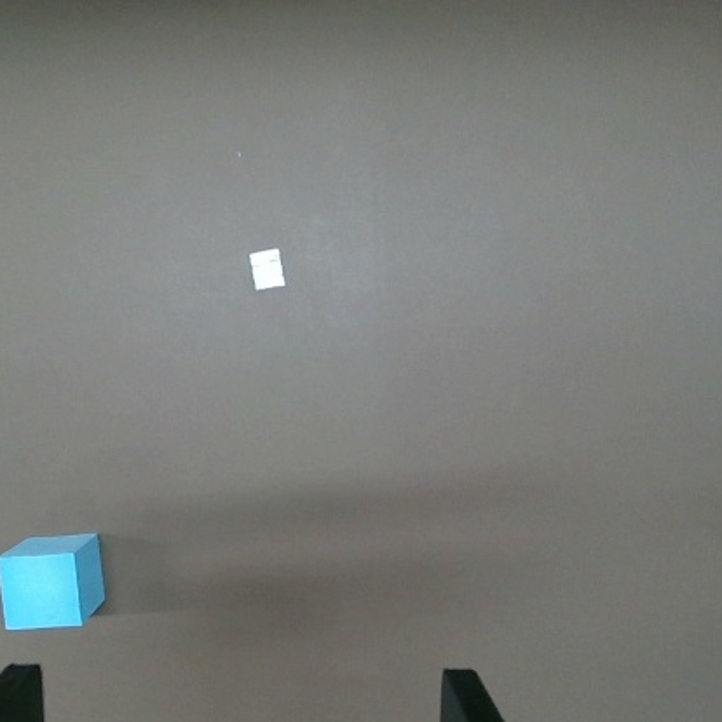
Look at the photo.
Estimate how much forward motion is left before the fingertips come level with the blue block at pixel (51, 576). Approximately 349 millimetres
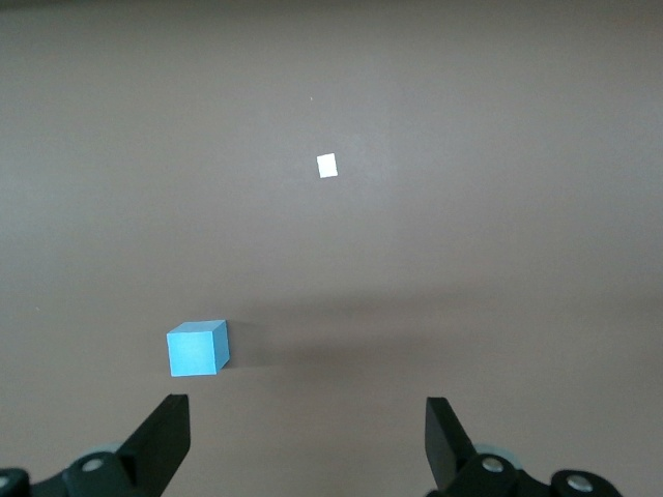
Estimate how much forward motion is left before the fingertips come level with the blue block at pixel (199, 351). Approximately 352 millimetres
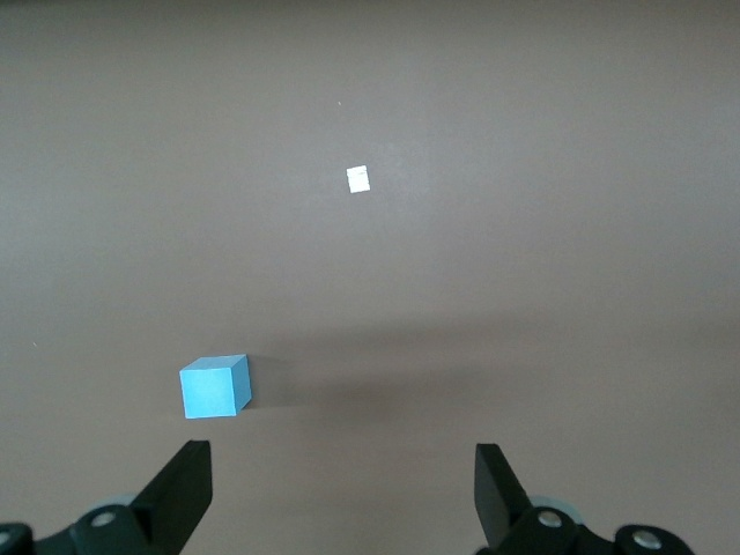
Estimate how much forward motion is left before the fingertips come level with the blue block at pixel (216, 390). Approximately 349 millimetres
